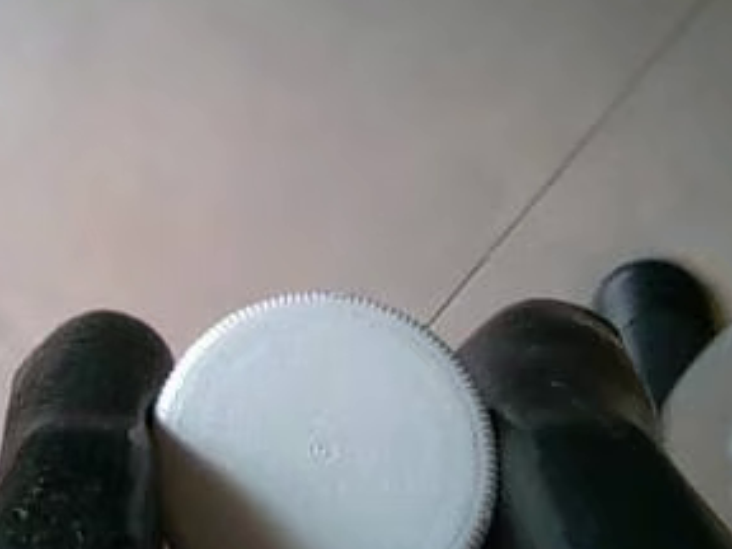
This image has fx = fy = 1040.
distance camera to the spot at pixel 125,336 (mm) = 92
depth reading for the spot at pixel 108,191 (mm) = 661
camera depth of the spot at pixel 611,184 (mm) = 617
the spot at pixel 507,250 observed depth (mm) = 625
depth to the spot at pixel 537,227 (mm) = 622
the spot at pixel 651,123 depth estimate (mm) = 613
